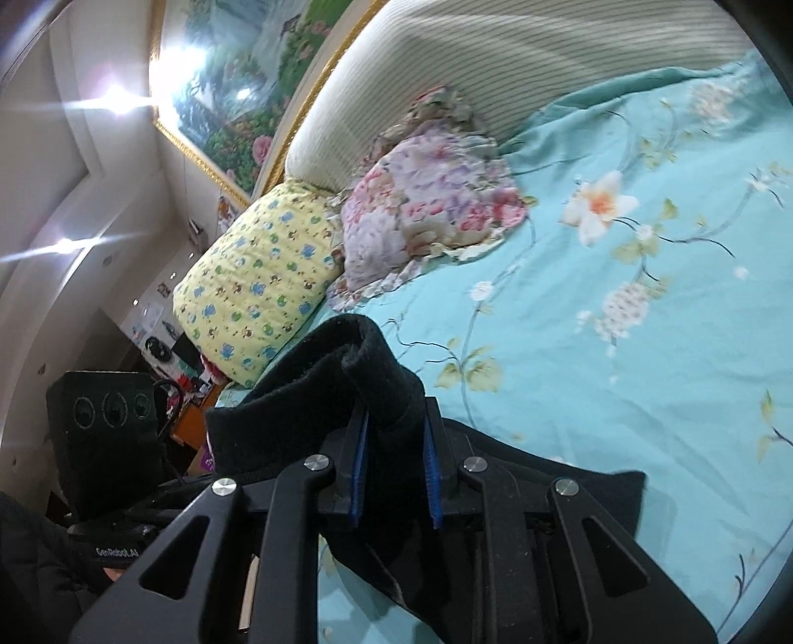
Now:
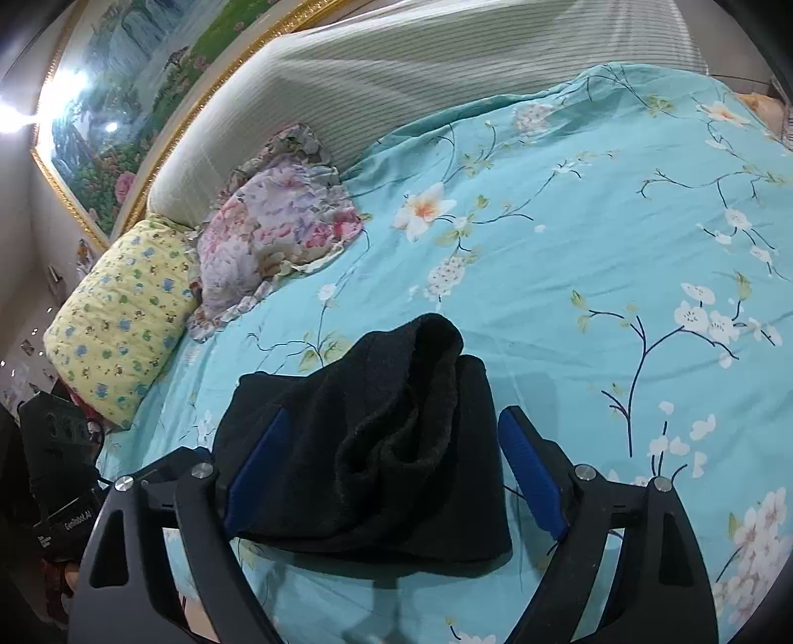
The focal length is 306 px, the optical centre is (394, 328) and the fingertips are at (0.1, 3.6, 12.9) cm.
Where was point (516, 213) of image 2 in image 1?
[713, 239]
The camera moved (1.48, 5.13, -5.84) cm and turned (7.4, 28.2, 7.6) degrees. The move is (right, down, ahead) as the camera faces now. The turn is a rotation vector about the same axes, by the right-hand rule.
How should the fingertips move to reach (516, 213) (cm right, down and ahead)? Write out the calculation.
Match in image 1: (713, 239)
Lens distortion: too large to triangulate
Depth by eye ≈ 29.4 cm
Right of the camera ≈ 13.1 cm
Down from the camera ≈ -12.3 cm
Offset = (right, down, depth) - fingertips = (13.1, -12.3, 29.4) - (0.1, 3.6, 12.9) = (13.0, -15.9, 16.5) cm
Between the fingers? no
